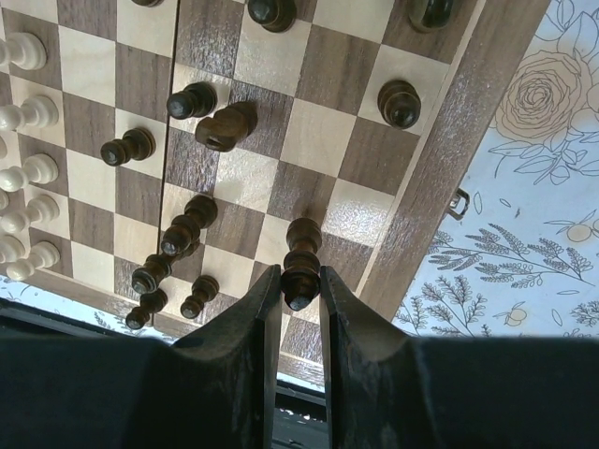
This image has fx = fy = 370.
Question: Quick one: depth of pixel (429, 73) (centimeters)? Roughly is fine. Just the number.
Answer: 15

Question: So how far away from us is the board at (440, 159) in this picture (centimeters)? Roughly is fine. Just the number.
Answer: 17

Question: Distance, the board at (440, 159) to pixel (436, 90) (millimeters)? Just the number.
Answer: 30

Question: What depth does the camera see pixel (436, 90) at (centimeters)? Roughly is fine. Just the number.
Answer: 15

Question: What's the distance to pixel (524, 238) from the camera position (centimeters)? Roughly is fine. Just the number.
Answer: 20

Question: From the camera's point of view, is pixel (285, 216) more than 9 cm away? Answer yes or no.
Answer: yes

